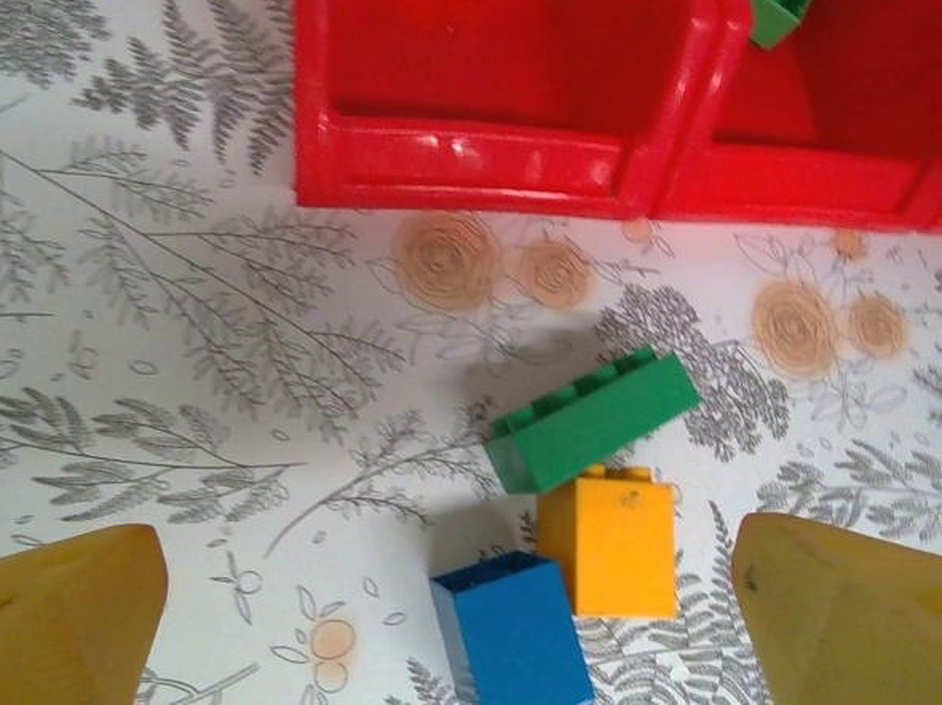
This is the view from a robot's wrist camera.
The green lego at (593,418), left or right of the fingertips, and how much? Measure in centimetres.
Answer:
4.5 centimetres right.
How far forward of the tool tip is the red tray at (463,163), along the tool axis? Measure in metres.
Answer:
Roughly 0.127 metres.
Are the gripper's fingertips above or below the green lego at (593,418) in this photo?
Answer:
Below.
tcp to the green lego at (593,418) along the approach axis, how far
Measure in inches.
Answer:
Roughly 3.5 inches.
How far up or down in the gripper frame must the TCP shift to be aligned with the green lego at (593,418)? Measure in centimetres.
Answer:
3.7 centimetres down.
